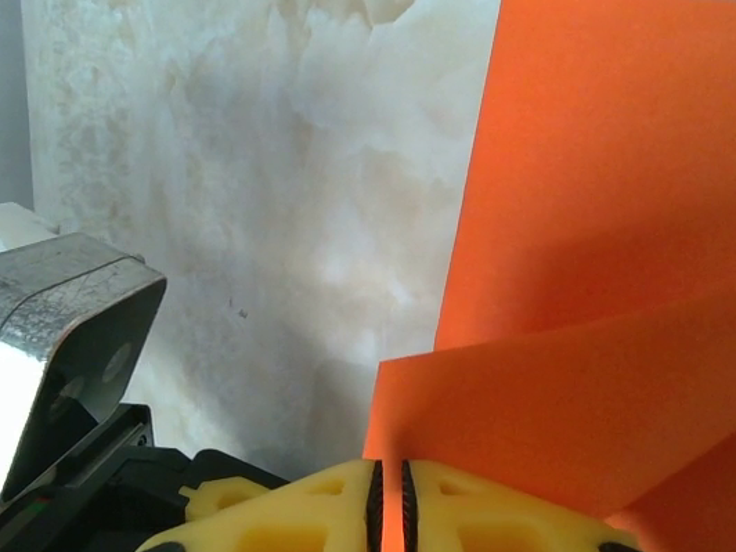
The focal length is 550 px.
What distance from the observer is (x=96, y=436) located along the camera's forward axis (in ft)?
0.540

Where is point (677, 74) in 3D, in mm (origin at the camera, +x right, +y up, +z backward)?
(43, 28, -74)

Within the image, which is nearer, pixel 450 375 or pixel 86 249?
pixel 450 375

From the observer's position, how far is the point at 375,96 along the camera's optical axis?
0.436ft

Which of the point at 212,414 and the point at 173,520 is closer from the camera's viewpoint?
the point at 173,520

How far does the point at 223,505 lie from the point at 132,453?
0.032 metres

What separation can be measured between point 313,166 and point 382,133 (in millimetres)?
31

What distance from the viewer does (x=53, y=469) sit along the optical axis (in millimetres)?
148

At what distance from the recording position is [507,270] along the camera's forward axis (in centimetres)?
9.7

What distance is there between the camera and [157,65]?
24.6 centimetres

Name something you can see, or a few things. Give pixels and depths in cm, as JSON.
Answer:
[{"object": "paper", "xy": [639, 219], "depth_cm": 7.8}]

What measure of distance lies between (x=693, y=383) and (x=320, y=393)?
0.115 metres

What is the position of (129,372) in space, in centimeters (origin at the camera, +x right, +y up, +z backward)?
(-6.2, -2.5, -14.4)

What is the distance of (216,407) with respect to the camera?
225mm

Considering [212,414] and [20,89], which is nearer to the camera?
[212,414]

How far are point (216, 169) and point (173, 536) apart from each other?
16.1 cm

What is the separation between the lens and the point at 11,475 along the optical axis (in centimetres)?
11.1

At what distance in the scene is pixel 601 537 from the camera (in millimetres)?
63
